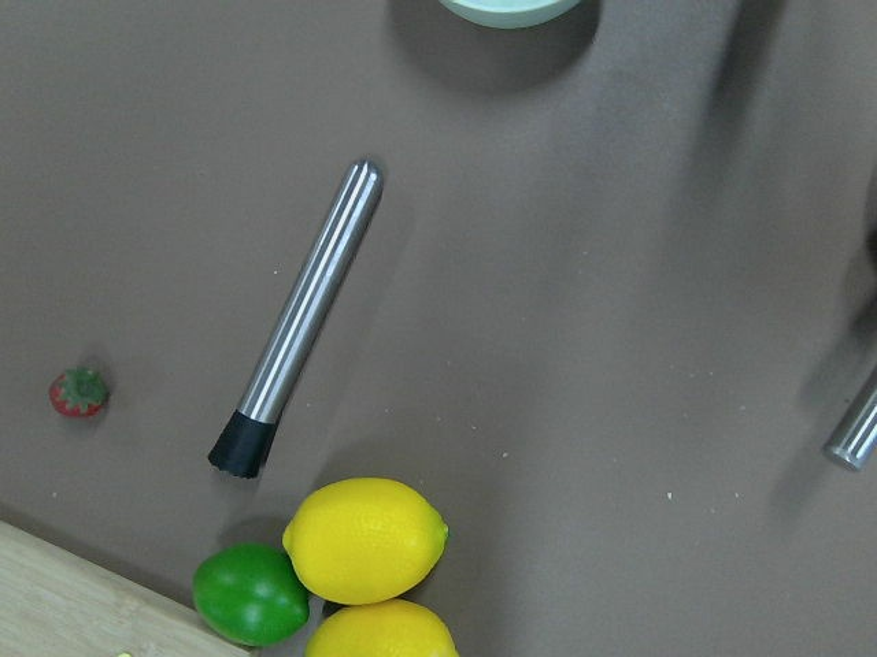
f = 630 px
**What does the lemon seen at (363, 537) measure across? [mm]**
approximately 80 mm

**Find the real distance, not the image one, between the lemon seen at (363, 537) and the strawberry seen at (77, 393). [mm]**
approximately 209 mm

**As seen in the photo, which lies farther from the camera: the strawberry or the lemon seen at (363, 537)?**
the strawberry

